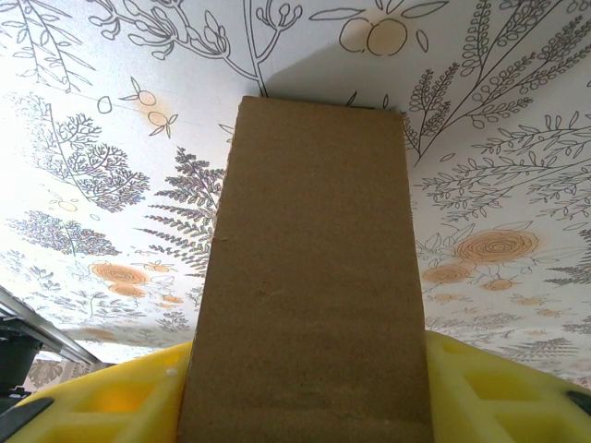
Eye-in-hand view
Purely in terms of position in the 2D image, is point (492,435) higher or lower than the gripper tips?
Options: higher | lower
lower
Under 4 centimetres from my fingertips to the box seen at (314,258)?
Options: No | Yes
Yes
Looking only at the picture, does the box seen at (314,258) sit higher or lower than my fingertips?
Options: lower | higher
higher
